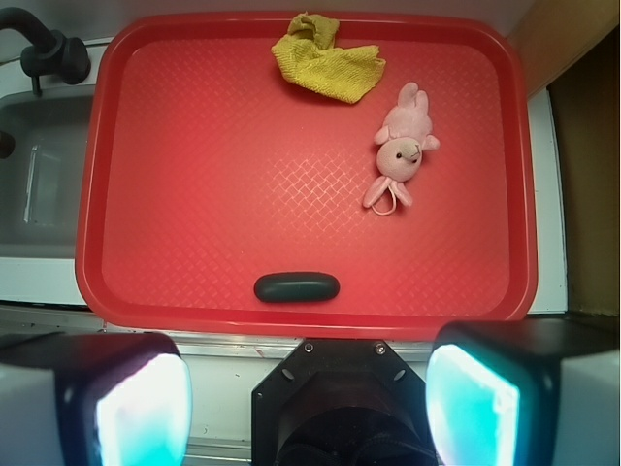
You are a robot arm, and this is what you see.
| straight-line distance the red tray at (195, 194) to the pink plush mouse at (400, 146) | 19.5cm. |
| depth reading for the pink plush mouse at (400, 146) | 28.4cm. |
| the yellow cloth at (325, 63) camera range | 29.4cm. |
| the red tray at (195, 194) z-depth | 30.5cm. |
| camera depth of point (111, 101) | 31.0cm. |
| sensor-to-point (22, 286) distance | 32.2cm. |
| camera depth of point (224, 103) | 31.4cm. |
